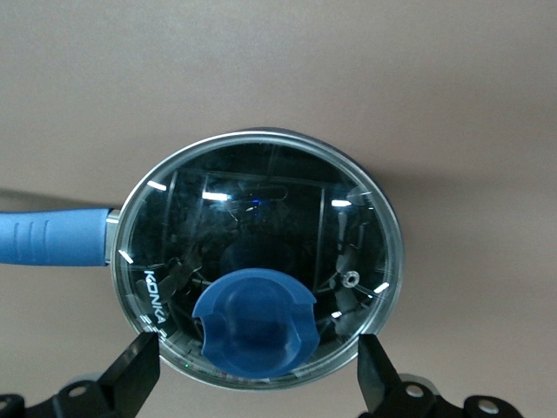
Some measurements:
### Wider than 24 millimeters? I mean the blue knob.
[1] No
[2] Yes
2

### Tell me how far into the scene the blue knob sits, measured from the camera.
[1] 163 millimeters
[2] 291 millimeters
1

